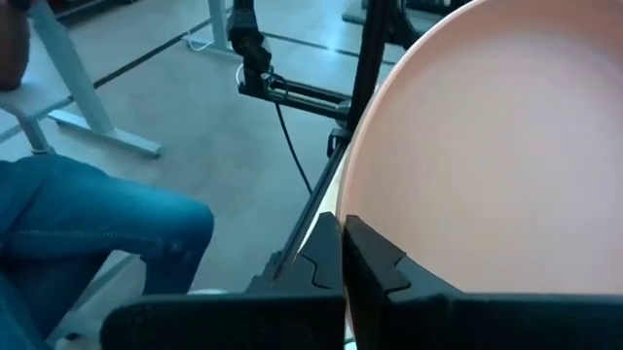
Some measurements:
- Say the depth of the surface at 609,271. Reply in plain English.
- It's 147 millimetres away.
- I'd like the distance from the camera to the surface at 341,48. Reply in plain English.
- The surface at 341,48 sits about 2587 millimetres away.
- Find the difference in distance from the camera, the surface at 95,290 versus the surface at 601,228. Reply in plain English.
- The surface at 95,290 is 847 millimetres farther back.
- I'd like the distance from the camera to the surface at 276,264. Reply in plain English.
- 397 millimetres.
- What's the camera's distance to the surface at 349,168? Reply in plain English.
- Looks like 112 millimetres.
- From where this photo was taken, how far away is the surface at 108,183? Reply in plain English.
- That's 675 millimetres.
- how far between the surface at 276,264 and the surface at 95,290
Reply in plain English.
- Best guess: 925 millimetres.
